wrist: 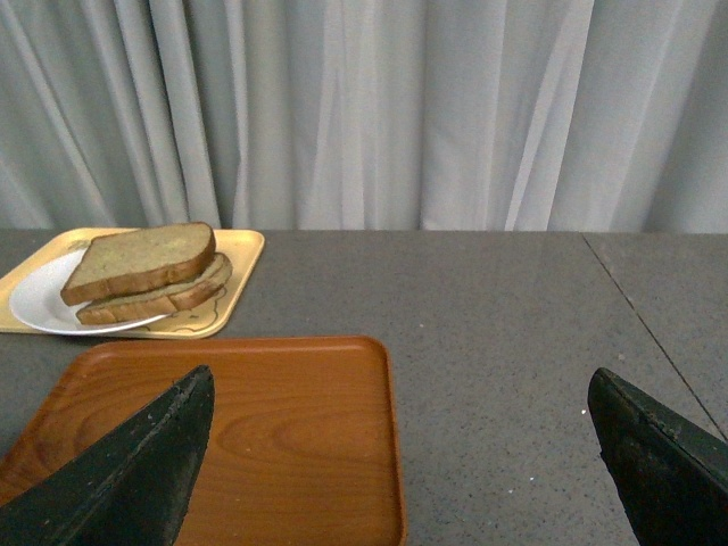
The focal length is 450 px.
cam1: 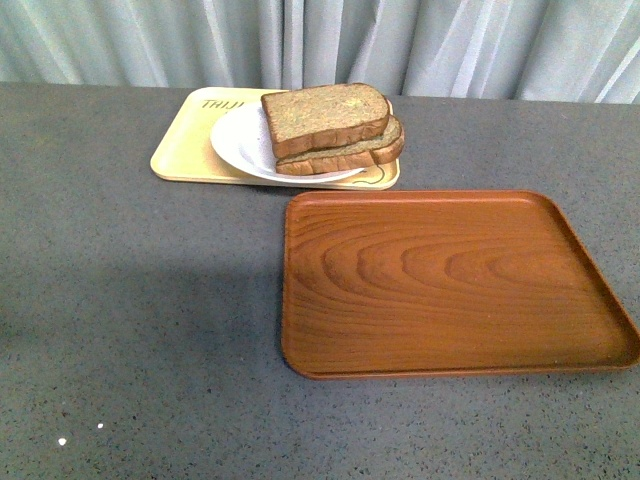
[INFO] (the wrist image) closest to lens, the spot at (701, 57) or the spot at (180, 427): the spot at (180, 427)
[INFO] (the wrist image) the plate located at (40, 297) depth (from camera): 0.517 metres
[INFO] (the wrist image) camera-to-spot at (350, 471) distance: 0.344 metres
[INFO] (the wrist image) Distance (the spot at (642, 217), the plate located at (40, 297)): 0.817 metres
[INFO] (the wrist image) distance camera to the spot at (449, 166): 0.599 metres
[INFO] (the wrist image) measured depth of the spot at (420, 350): 0.457 metres
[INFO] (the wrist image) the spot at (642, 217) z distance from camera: 0.679 metres
